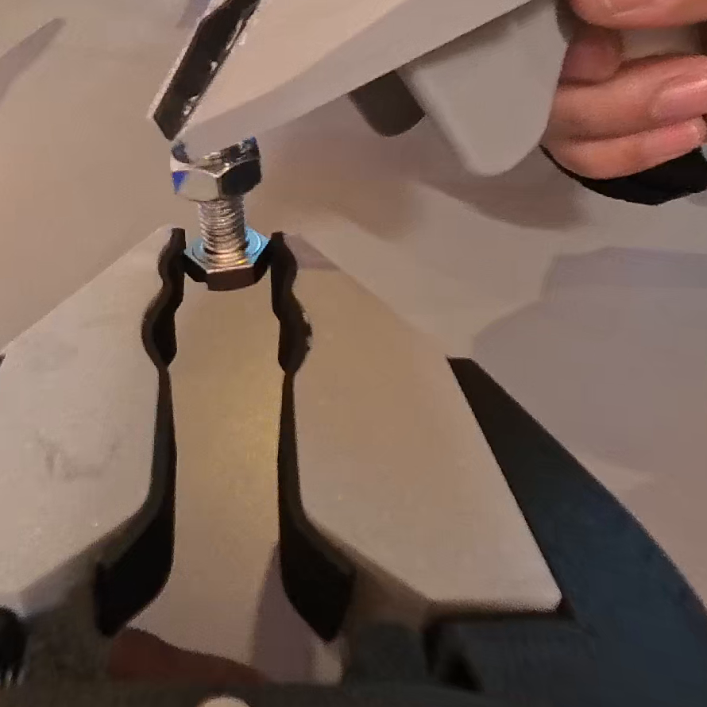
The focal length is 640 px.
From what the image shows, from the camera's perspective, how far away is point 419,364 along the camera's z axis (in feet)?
0.320

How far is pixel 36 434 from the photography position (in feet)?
0.249

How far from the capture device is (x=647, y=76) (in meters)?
0.160

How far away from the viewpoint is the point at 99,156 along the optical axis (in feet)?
1.012

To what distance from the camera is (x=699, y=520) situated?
21.4 centimetres

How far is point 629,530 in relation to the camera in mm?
80

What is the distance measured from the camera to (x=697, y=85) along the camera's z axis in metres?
0.160

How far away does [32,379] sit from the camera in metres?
0.083

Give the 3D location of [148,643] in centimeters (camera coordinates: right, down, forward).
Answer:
(-6.5, 8.7, 19.5)

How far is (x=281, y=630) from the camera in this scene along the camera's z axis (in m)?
0.198

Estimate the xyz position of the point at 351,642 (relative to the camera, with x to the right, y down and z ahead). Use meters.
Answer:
(-0.002, 0.032, 0.078)
